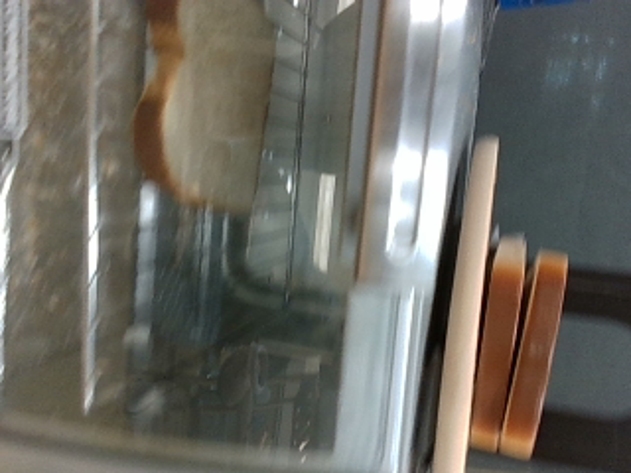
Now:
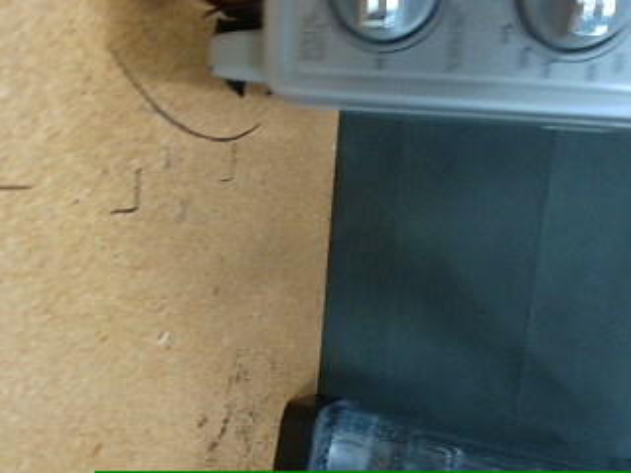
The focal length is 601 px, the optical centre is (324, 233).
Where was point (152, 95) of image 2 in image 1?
out of view
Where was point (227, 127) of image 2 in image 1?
out of view
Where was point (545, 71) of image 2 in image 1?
out of view
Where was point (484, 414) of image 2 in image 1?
out of view
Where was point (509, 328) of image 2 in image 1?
out of view
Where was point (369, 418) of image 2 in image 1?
out of view
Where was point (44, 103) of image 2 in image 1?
out of view
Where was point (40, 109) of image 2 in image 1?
out of view
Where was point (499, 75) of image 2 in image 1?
out of view
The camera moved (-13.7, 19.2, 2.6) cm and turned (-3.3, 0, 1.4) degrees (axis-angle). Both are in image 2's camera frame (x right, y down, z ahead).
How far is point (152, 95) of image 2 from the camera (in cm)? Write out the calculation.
In image 1: out of view, so can't triangulate
Depth ≈ 28.0 cm
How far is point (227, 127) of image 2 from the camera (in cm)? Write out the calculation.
In image 1: out of view, so can't triangulate
Depth ≈ 35.6 cm
